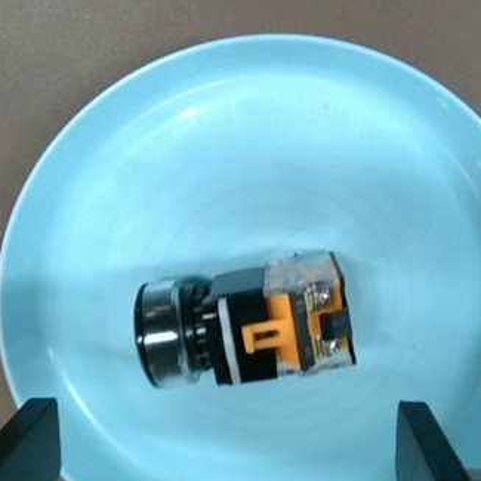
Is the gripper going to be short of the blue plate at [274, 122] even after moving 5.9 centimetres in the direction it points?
no
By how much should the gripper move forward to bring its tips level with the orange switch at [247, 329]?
1.1 centimetres
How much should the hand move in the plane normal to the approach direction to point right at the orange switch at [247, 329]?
0.6 centimetres to the right and 2.7 centimetres up
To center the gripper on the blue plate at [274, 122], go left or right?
right
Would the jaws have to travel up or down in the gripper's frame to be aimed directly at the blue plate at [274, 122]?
up
